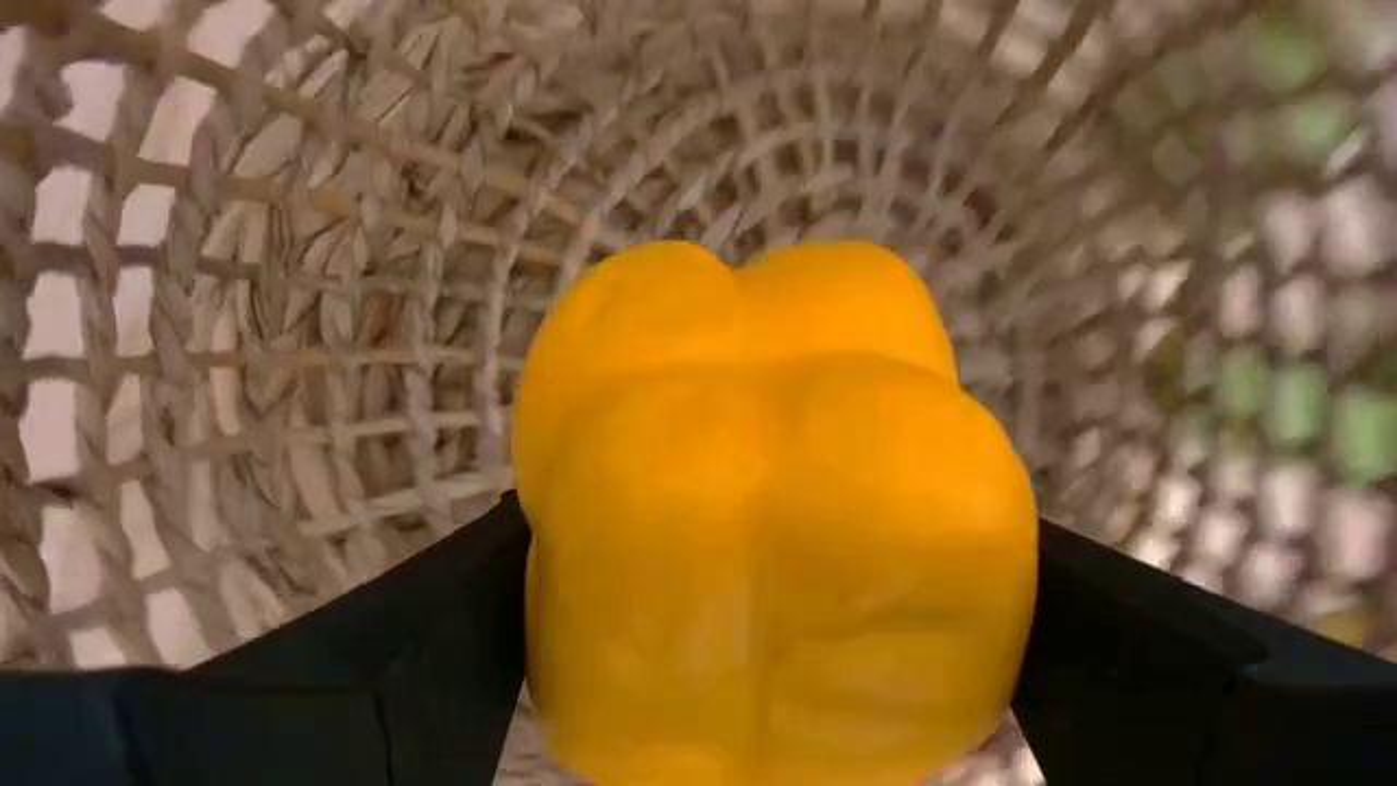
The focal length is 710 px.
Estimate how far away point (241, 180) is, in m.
0.175
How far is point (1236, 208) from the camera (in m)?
0.210
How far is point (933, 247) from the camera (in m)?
0.264
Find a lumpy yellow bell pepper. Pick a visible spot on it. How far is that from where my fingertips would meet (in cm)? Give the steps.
Where the fingertips would meet: pixel (761, 517), depth ≈ 10.9 cm
Lumpy yellow bell pepper: pixel (778, 514), depth ≈ 7.4 cm
Ahead = object depth − fingertip depth = 7.4 − 10.9 = -3.5 cm
Right of the fingertips ≈ -0.2 cm
Down from the fingertips ≈ -0.6 cm
Straight-line distance = √(ahead² + right² + down²) = √((-3.5)² + (-0.2)² + (-0.6)²) = 3.6 cm
